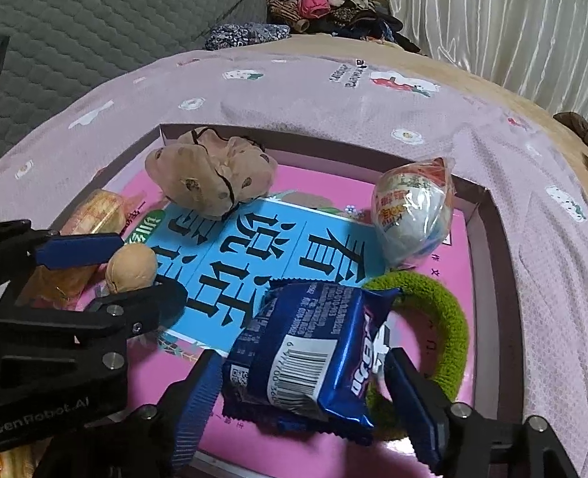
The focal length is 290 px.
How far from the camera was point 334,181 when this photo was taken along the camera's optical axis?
0.746 feet

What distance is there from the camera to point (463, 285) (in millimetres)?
160

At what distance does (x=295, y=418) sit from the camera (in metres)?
0.090

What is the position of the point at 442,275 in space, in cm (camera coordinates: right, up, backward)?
(9.5, -2.1, -16.6)

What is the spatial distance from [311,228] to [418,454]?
0.150 m

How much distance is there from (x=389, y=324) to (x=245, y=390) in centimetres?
8.5

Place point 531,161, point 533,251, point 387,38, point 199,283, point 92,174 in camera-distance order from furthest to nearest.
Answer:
1. point 387,38
2. point 531,161
3. point 92,174
4. point 533,251
5. point 199,283

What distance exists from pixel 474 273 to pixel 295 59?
22.65 inches

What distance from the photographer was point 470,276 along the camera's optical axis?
0.539 feet

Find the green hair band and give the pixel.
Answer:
(444, 326)

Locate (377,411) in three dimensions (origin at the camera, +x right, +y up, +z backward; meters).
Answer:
(0.034, -0.070, -0.099)

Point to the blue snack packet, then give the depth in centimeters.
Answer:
(308,358), 9.3 centimeters

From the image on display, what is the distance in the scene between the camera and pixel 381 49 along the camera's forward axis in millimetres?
960

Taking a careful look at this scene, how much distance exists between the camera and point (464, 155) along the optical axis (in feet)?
0.880

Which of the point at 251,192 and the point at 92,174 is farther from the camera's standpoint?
the point at 92,174

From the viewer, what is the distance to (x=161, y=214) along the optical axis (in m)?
0.204

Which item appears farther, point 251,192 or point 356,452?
point 251,192

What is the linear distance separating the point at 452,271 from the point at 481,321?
1.56 inches

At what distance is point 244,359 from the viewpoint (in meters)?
0.104
